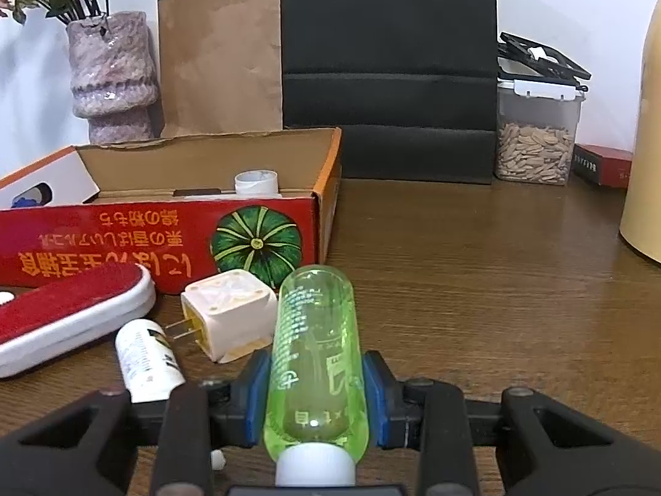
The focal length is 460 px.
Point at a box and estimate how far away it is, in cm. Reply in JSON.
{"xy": [91, 207], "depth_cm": 28.0}
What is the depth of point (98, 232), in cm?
29.0
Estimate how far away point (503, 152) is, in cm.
51.1
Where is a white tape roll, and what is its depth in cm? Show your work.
Position in the image: (255, 182)
Edge pixels: (234, 183), (277, 183)
Size in pixels = 277 − 234 = 43 px
Physical size ≈ 4.4 cm
Distance = focal length × physical size ÷ size in pixels = 460 × 4.4 ÷ 43 = 47.1 cm
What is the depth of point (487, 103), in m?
0.48
